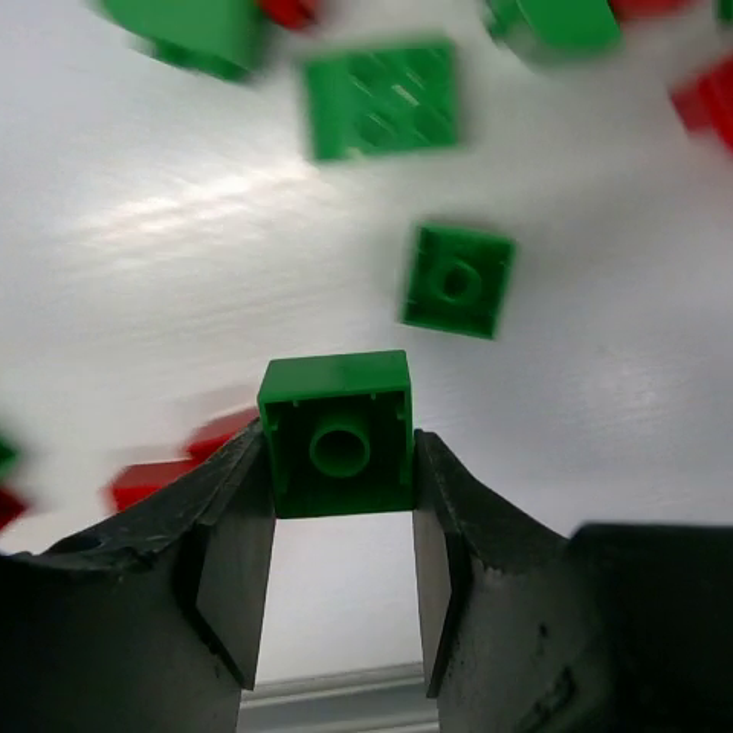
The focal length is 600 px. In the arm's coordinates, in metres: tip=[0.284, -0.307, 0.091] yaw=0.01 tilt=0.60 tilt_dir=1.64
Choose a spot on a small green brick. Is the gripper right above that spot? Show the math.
Small green brick: at (458, 275)
Going straight down, the gripper lands at: (345, 439)
Gap right in the image ~ 0.031 m
Gap up in the image ~ 0.035 m
Image right, in the arm's axes = (cos(yaw), sin(yaw)) = (cos(0.01), sin(0.01)) = (1.000, 0.010)
Image up, in the arm's axes = (-sin(yaw), cos(yaw)) = (-0.010, 1.000)
Move = gap right * image right + gap up * image up = 0.031 * (1.000, 0.010) + 0.035 * (-0.010, 1.000) = (0.031, 0.035) m
Goal = tip + move = (0.284, -0.307) + (0.031, 0.035) = (0.315, -0.272) m
Distance to move = sqrt(0.031**2 + 0.035**2) = 0.047 m
Lined up (within 0.02 m)? 0.047 >= 0.02, so no
